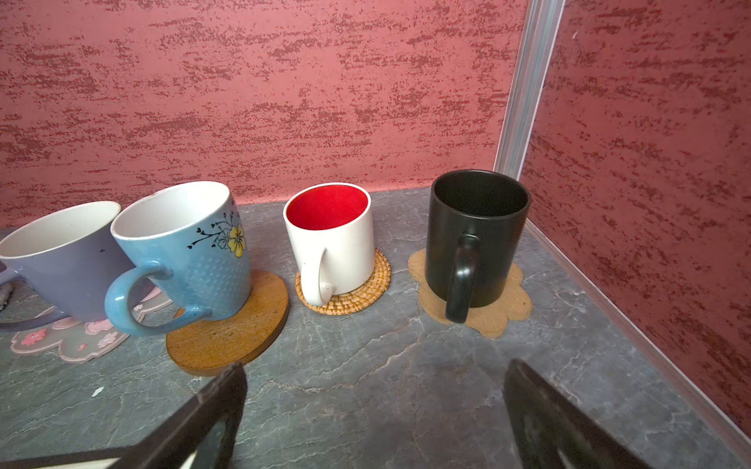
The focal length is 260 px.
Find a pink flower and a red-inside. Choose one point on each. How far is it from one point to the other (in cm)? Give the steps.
Pink flower: at (73, 337), depth ≈ 25.6 cm
Red-inside: at (333, 239), depth ≈ 22.7 cm
Difference in the image plane ≈ 27.2 cm
Depth difference = 25.6 − 22.7 = 2.9 cm
Straight-line distance = √(difference in the image plane² + depth difference²) = √(27.2² + 2.9²) = 27.4 cm
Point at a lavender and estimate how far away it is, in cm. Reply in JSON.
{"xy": [65, 260], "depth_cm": 22.6}
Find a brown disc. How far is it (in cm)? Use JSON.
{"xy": [227, 337], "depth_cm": 23.7}
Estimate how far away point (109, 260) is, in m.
0.25
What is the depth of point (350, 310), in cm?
25.9
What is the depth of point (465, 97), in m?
0.42
